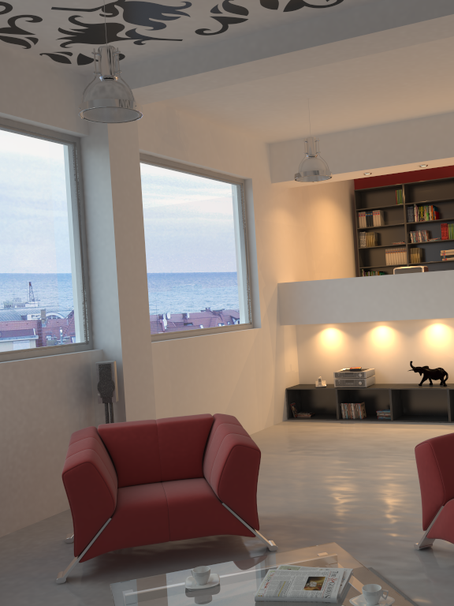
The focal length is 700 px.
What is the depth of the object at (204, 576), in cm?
307.1
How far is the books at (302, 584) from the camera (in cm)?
297.4
